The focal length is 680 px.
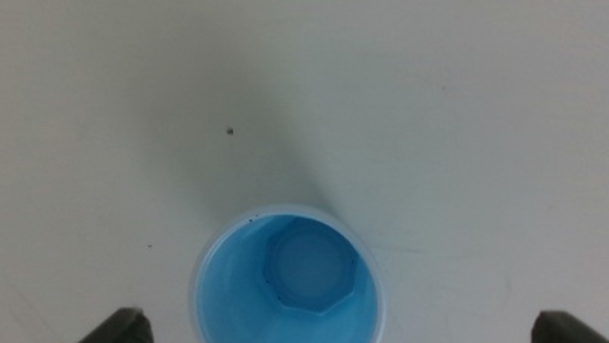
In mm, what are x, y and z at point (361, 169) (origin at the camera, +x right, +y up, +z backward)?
(26, 1, -307)

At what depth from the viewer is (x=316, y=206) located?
1.016 feet

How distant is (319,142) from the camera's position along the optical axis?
30.9cm

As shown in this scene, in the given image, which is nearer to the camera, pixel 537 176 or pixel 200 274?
pixel 200 274

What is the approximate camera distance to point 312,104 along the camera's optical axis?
0.309 m

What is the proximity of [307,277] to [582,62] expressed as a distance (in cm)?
15.2

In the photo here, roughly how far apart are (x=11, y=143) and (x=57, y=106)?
0.029 m

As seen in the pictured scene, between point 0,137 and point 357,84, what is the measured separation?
0.171m

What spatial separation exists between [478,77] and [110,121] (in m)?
0.170

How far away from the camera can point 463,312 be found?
0.995 ft

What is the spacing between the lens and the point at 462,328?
0.995 feet

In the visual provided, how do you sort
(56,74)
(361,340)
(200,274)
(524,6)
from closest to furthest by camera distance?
(200,274) < (361,340) < (524,6) < (56,74)

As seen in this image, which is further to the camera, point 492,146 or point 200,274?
point 492,146

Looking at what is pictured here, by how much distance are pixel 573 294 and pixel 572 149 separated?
6.3 cm

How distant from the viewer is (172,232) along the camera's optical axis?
0.317 meters

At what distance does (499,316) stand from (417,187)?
0.222 ft

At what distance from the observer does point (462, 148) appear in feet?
0.993

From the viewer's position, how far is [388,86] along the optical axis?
305 mm

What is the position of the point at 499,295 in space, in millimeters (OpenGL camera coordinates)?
(86, -55, -302)

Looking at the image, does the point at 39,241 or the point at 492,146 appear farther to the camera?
the point at 39,241

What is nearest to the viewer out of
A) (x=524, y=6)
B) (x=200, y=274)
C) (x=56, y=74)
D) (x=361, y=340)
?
(x=200, y=274)

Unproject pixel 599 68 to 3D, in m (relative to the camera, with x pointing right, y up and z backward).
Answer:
(0.127, 0.044, -0.296)

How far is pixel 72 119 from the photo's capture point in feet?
1.051
